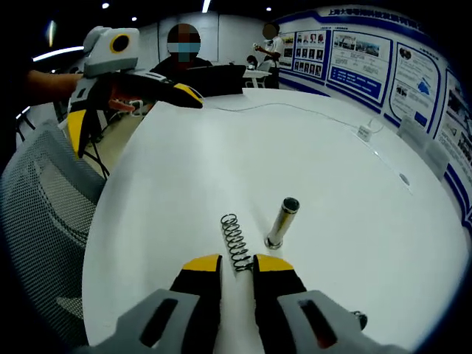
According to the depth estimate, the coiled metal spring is 0.13 m from the camera.
